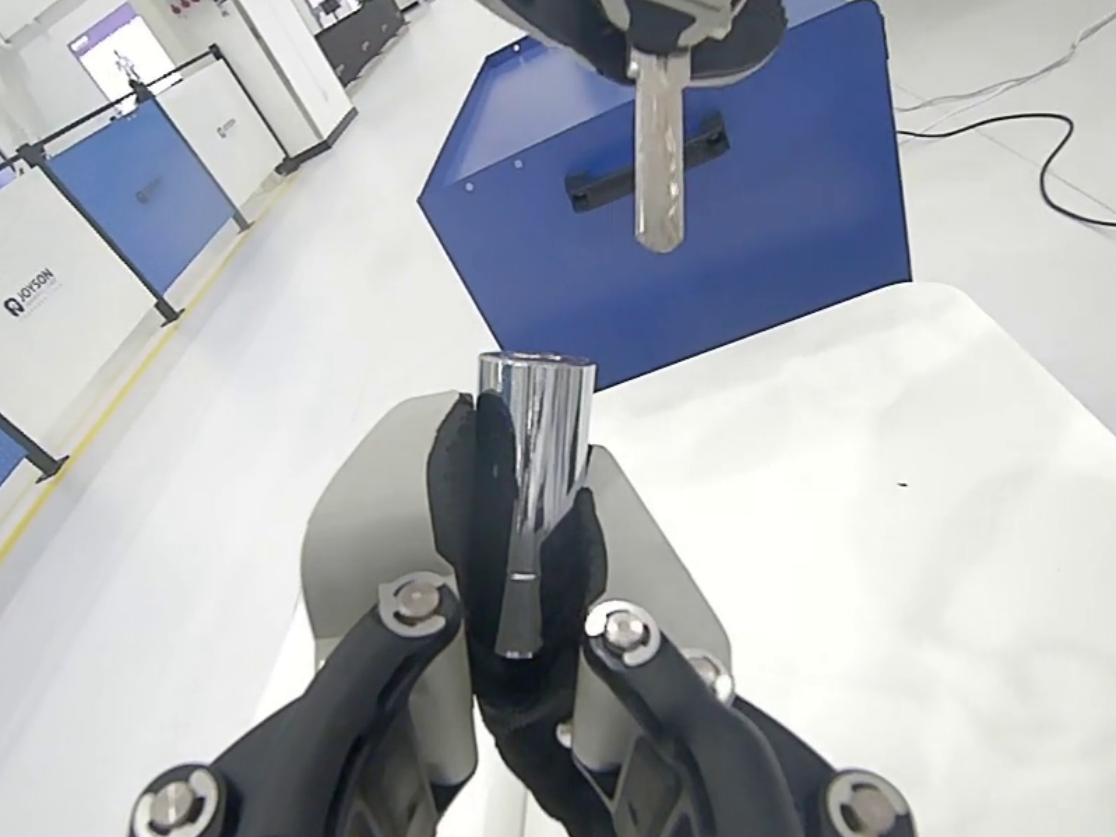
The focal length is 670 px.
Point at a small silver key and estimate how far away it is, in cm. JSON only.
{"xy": [661, 80], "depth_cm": 10.3}
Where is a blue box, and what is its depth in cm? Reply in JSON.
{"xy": [792, 222], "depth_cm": 60.2}
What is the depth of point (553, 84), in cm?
73.2
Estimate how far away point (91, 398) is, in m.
3.510
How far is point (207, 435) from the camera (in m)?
2.636
